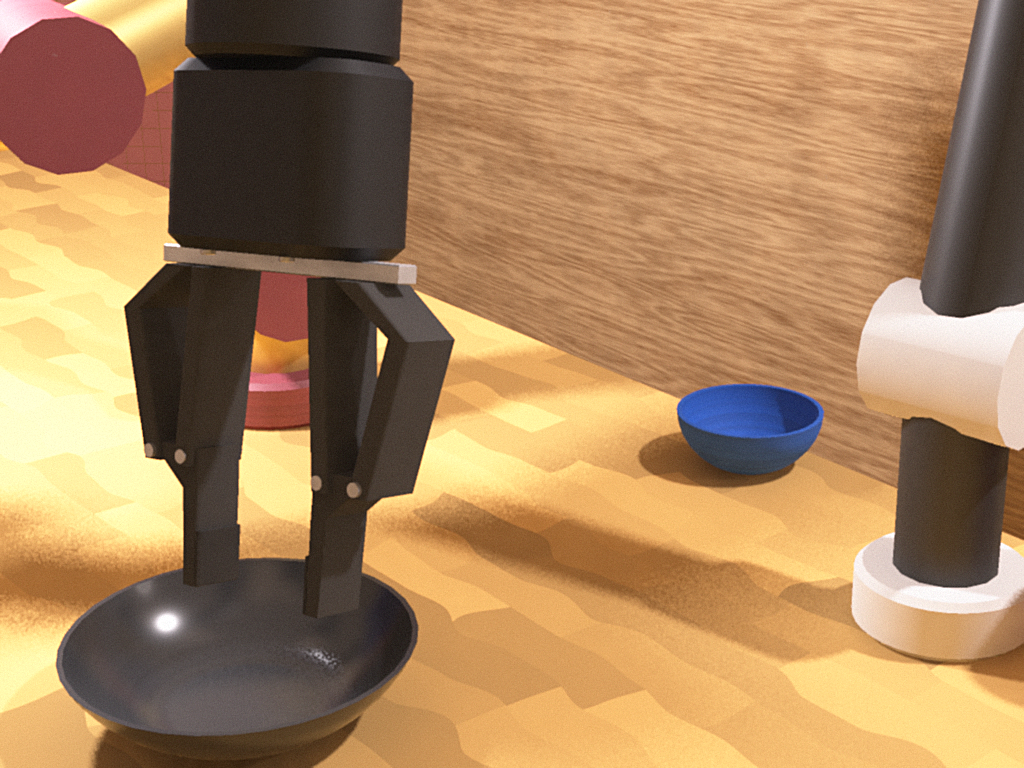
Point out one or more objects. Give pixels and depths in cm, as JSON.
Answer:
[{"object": "bowl", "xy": [233, 661], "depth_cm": 90.8}]

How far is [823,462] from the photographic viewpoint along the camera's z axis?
1.150 m

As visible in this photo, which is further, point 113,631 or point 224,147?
point 113,631

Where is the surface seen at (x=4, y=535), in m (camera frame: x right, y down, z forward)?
(-0.315, 0.094, 1.068)

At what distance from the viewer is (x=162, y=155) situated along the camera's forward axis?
141.75 inches

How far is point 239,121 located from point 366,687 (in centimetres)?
41.2

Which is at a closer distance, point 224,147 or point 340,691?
point 224,147

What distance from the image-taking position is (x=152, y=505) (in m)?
1.105

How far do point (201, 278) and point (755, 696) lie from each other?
17.23 inches

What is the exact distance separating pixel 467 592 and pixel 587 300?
3.167ft

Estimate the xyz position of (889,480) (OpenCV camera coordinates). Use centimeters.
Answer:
(35.4, 9.1, 161.3)

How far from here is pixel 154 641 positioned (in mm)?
904

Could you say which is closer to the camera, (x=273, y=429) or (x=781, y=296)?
(x=273, y=429)

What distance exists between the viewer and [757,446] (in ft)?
3.600

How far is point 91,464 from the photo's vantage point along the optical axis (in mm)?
1170

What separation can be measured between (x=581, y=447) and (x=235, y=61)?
0.682 metres

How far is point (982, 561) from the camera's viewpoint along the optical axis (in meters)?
0.903

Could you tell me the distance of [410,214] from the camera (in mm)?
2173
